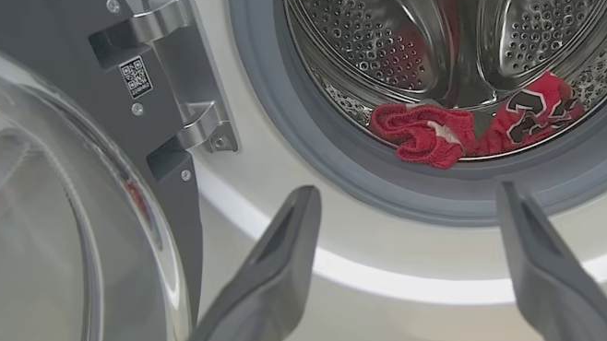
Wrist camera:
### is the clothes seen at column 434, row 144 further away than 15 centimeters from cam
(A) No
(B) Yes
(B) Yes

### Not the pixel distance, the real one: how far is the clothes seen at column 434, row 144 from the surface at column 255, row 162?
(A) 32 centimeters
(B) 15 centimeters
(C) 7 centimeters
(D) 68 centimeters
(B) 15 centimeters

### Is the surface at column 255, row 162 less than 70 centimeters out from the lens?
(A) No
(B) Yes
(B) Yes

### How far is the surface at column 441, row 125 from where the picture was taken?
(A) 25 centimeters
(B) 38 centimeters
(B) 38 centimeters

